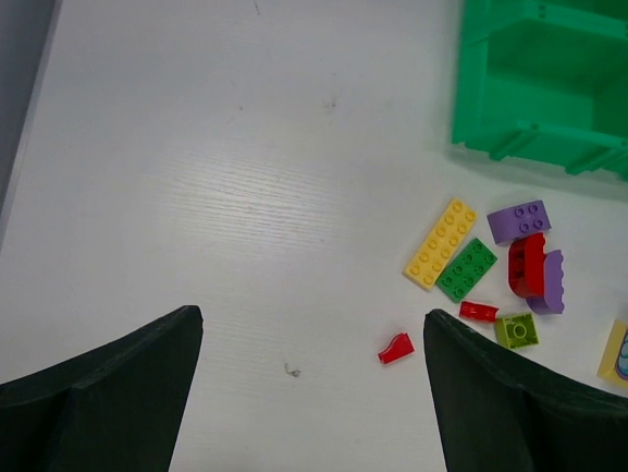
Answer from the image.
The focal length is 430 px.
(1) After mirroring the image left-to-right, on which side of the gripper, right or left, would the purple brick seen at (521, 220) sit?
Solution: Left.
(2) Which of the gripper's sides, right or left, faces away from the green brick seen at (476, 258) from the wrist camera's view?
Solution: Left.
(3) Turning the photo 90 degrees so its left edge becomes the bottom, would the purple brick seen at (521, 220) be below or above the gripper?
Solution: Above.
